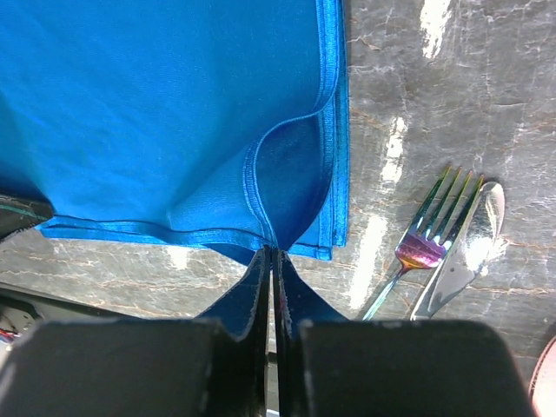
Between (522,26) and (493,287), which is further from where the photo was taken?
(493,287)

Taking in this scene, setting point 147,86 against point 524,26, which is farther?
point 147,86

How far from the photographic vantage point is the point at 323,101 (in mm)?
151

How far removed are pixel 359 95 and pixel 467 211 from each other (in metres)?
0.082

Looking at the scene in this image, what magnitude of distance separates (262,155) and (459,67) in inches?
3.58

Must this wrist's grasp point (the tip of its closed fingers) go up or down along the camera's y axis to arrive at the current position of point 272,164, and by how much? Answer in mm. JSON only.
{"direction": "up", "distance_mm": 43}

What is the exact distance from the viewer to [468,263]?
193mm

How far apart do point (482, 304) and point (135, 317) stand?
313 millimetres

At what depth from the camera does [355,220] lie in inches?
7.70

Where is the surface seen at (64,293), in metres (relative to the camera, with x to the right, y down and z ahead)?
(-0.222, 0.088, 0.353)

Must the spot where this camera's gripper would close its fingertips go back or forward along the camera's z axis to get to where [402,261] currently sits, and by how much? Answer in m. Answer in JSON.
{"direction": "forward", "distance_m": 0.040}

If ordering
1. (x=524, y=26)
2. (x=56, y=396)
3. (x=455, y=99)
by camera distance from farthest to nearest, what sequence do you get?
(x=455, y=99) > (x=524, y=26) > (x=56, y=396)

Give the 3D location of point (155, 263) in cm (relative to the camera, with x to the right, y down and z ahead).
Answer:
(-9.8, 4.4, 27.5)

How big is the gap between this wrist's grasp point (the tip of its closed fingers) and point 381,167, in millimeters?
72

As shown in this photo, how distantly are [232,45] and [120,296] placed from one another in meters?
0.273

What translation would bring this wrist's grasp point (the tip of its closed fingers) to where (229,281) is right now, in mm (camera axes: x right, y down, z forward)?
(-34, 35, 115)

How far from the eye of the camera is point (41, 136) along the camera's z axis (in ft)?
0.693

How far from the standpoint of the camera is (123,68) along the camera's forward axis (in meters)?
0.166

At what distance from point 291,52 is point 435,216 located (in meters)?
0.109

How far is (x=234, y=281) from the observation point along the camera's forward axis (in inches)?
10.38

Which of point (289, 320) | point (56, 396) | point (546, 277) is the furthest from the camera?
point (546, 277)

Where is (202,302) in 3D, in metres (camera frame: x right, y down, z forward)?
(-0.064, 0.081, 0.296)

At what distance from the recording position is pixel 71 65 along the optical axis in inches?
6.80

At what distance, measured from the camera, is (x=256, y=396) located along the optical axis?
2.50 inches

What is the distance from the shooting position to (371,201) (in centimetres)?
18.5

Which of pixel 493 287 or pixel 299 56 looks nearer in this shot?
pixel 299 56

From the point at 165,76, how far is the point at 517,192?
0.584 ft
